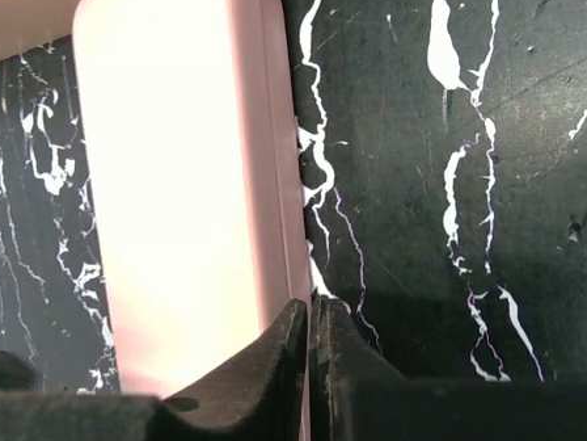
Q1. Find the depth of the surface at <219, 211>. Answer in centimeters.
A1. 15.0 cm or so.

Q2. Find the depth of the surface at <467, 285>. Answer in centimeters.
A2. 14.3 cm or so.

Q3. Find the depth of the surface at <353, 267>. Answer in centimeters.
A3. 16.3 cm or so.

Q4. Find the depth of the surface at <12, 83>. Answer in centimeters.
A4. 25.0 cm or so.

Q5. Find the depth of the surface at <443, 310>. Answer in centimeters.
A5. 14.8 cm or so.

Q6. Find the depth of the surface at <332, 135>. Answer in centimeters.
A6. 16.2 cm or so.

